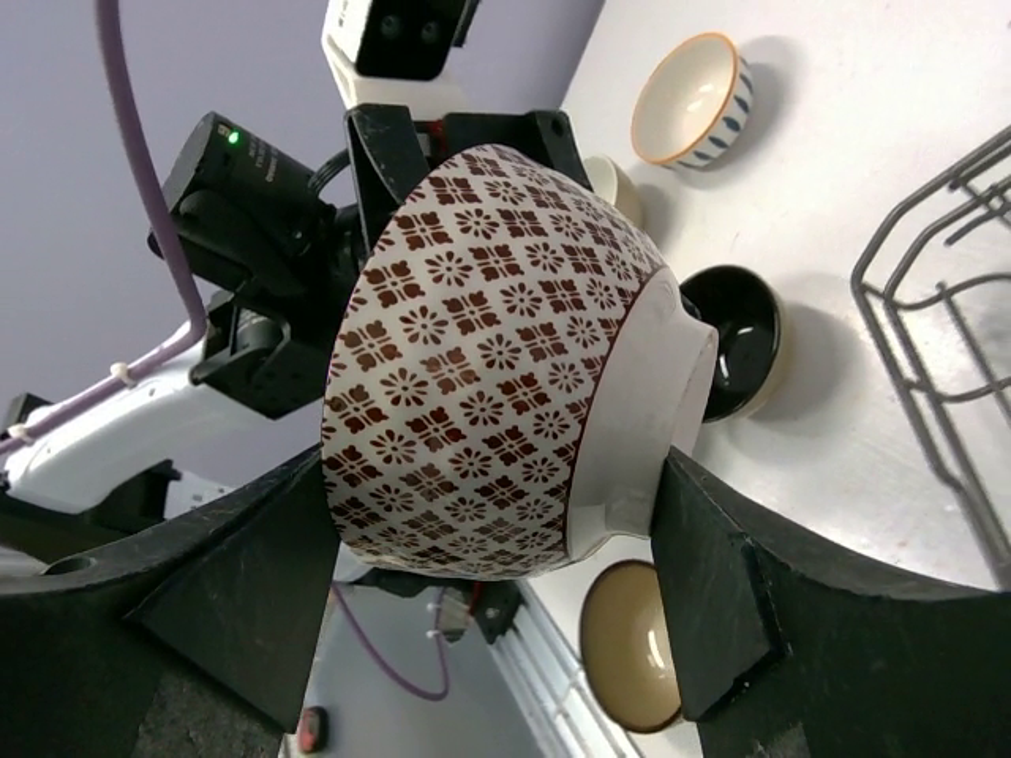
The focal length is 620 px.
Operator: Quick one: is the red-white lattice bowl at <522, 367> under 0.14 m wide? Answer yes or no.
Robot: yes
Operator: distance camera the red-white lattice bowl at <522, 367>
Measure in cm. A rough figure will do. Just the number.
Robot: 11
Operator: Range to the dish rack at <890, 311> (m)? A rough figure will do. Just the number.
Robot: 0.33
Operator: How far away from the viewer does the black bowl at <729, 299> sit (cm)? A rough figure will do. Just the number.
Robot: 45
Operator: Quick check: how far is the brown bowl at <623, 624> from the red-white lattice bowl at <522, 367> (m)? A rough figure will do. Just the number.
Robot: 0.42
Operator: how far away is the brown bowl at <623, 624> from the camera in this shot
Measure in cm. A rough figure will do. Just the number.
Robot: 48
